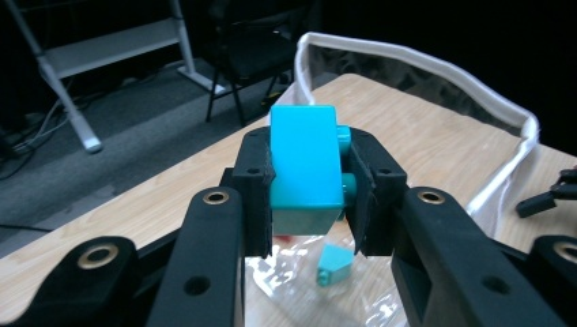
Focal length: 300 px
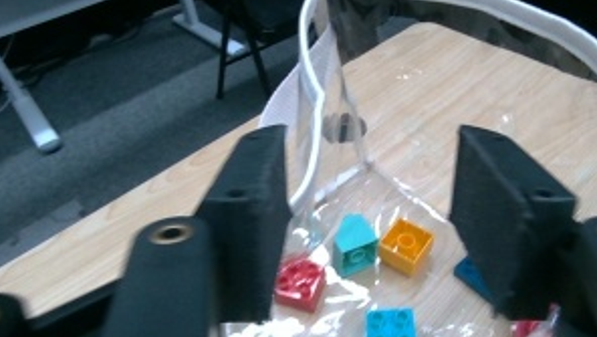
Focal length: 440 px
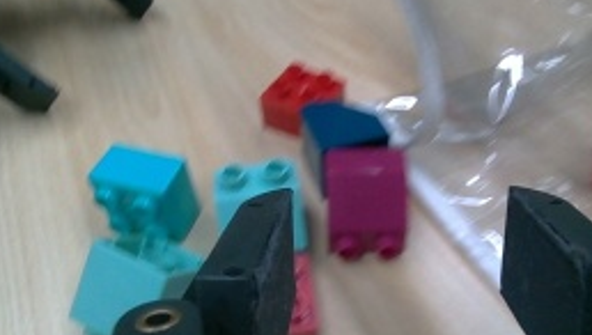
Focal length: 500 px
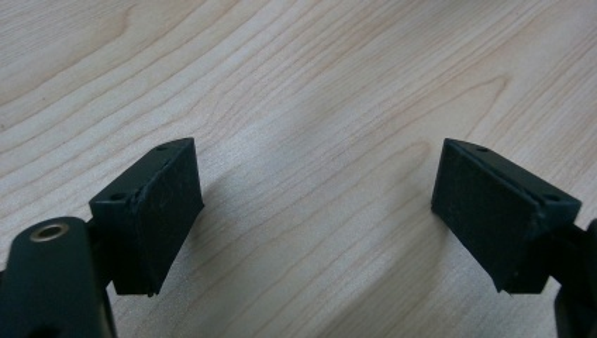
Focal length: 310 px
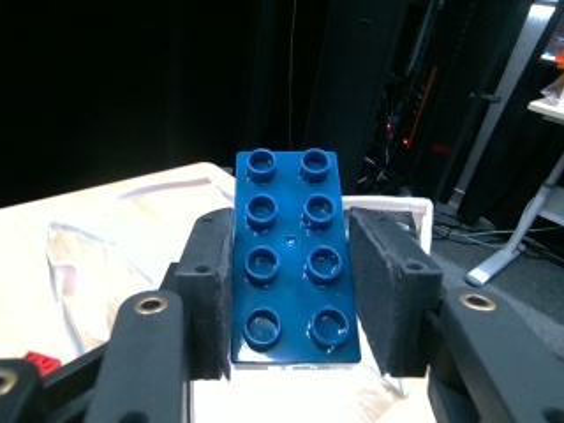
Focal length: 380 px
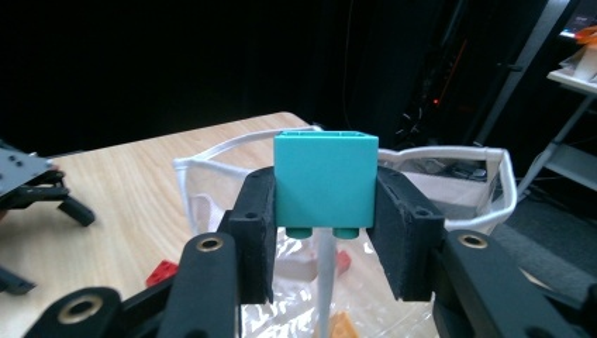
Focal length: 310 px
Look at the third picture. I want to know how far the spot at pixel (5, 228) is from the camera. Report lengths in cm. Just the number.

22.2

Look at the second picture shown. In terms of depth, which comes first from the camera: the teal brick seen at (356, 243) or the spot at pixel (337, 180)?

teal brick seen at (356, 243)

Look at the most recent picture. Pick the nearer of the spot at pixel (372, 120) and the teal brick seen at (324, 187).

teal brick seen at (324, 187)

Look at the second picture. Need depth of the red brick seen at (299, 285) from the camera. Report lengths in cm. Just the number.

31.0

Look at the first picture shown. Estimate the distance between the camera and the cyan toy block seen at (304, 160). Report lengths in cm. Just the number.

10.2

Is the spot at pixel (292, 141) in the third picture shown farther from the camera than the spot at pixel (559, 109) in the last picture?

Nope.

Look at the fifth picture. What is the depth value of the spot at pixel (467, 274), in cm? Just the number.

173.0

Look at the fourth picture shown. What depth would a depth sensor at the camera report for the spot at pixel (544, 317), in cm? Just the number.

8.7

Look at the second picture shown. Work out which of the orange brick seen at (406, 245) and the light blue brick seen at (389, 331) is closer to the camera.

light blue brick

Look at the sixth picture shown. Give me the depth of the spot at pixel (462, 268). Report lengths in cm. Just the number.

6.1

